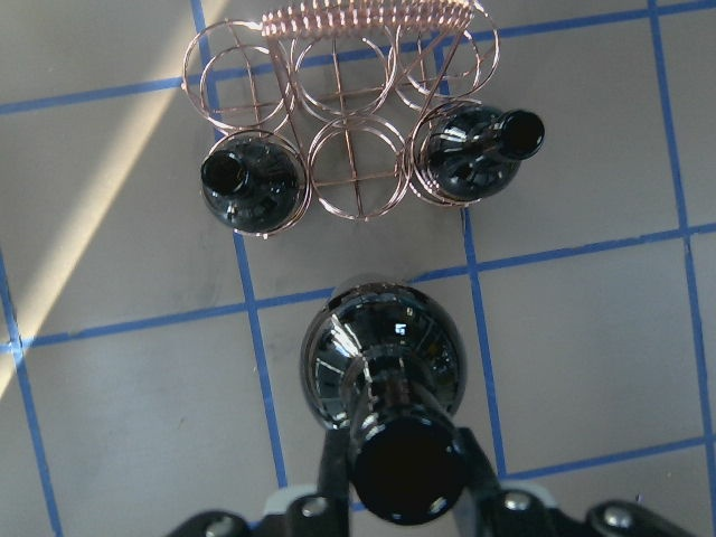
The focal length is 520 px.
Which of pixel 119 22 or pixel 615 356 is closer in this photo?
pixel 119 22

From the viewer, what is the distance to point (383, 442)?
129 mm

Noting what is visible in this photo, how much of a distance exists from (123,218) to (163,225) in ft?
0.134

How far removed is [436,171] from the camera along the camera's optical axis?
1.308 feet

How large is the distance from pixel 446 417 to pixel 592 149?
49.5 cm

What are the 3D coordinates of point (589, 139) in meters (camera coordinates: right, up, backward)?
(0.239, 0.134, -0.549)

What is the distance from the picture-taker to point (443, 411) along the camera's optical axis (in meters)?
0.142

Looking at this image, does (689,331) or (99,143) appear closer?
(99,143)

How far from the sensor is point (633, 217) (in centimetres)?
55.8

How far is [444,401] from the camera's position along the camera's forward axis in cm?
21.0

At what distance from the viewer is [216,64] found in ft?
1.716

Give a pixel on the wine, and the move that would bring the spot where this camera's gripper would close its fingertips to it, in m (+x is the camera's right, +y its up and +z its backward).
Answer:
[387, 359], offset (-0.003, 0.027, -0.021)

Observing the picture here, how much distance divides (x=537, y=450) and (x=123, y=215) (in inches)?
20.02

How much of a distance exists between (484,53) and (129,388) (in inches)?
20.08

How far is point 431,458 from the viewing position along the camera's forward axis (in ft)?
0.424

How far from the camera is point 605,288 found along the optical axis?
562 millimetres

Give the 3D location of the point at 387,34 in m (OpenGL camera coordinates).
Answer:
(0.023, 0.232, -0.519)

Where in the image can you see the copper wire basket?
(347, 134)
